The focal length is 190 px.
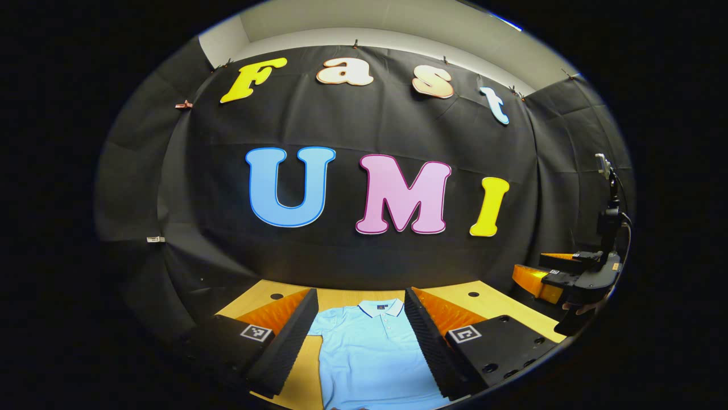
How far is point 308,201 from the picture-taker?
1.986 feet

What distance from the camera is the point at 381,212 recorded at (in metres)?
0.63

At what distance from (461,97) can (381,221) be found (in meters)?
0.77

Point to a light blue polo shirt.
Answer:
(369,350)

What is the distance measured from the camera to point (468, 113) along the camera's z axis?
0.62 metres

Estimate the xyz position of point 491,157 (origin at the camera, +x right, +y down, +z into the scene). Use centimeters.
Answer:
(57.1, -25.8, 62.8)

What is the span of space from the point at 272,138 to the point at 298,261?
54.8 cm

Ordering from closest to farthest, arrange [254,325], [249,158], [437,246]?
[254,325], [249,158], [437,246]

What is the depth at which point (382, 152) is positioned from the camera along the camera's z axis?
2.006 ft

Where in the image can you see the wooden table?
(500, 310)

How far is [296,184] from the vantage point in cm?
59.5

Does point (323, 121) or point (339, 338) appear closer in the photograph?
point (339, 338)

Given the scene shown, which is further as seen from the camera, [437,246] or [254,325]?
[437,246]

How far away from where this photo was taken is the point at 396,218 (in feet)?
2.08

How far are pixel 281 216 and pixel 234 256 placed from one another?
336 mm

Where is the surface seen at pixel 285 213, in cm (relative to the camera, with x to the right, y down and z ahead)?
(-27.4, 1.8, 60.3)

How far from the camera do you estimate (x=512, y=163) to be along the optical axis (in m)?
0.63

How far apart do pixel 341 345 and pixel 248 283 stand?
56.7 centimetres

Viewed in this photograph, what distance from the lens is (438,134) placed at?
24.47 inches
